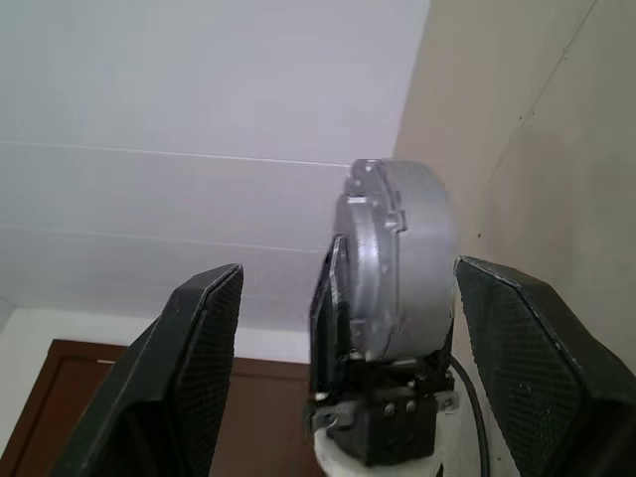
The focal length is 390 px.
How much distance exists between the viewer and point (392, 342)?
11.0 cm

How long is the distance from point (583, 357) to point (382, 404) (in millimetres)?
87

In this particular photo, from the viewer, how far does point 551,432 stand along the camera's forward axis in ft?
0.208

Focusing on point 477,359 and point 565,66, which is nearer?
point 477,359

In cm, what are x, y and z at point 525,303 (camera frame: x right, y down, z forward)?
(3.9, 1.2, 7.2)

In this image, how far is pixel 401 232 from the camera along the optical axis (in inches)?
3.94

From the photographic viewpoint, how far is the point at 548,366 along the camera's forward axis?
0.064 meters

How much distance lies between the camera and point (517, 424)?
0.241 ft

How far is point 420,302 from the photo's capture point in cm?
10.2

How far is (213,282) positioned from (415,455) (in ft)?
0.376

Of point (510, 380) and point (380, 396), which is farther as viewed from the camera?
point (380, 396)

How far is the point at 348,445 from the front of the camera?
14.8 centimetres

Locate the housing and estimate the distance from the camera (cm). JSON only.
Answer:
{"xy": [397, 257], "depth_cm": 10.0}

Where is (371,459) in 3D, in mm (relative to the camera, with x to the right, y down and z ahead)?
(21, 81, 143)

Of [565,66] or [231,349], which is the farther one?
[565,66]

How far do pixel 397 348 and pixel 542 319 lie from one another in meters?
0.051

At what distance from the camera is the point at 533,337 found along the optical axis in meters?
0.069

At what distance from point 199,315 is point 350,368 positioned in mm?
77
